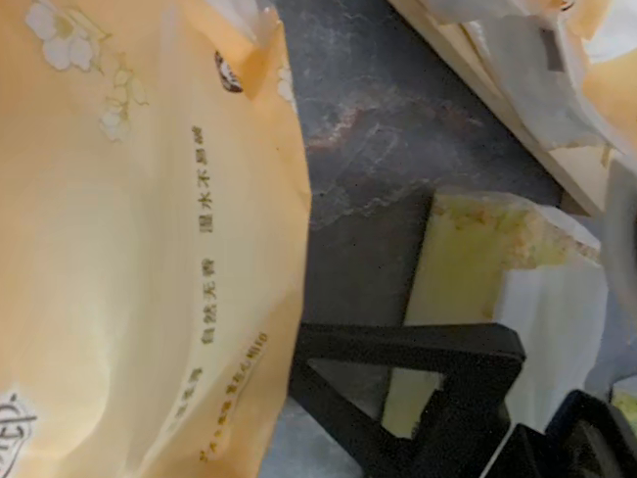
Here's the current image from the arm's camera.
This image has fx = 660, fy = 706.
From the camera, how far is the spot at pixel 101,473?
Around 138 mm

Tell me how much more distant the spot at pixel 278,471 is than the spot at pixel 197,280.
Around 116 mm

What's the depth of the spot at pixel 68,162 in this frame?
Around 120 mm

Compared with the spot at pixel 502,230, is the spot at pixel 508,183 closer to the camera?
No

At what distance from the camera does the spot at pixel 589,42 appear?
Around 260 mm

Estimate, in the real 3D scene, the distance from the spot at pixel 101,473 to the spot at pixel 508,183.
Around 266 mm

